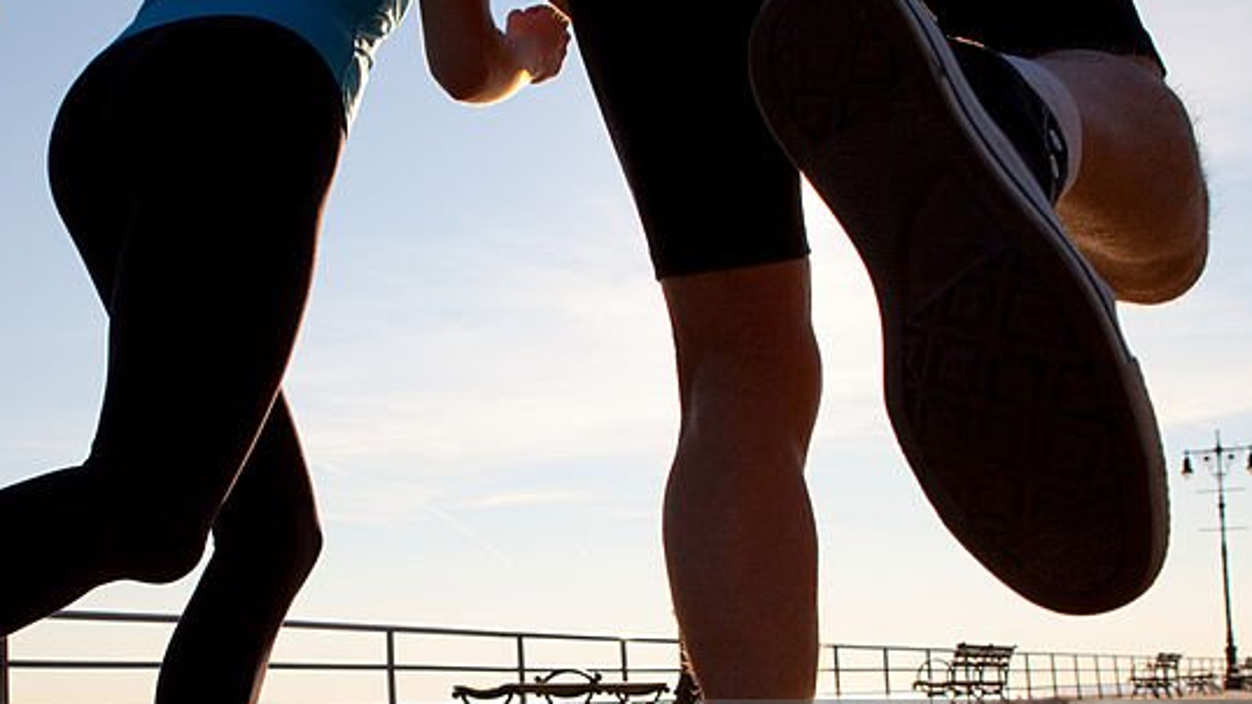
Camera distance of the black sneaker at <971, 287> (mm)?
845
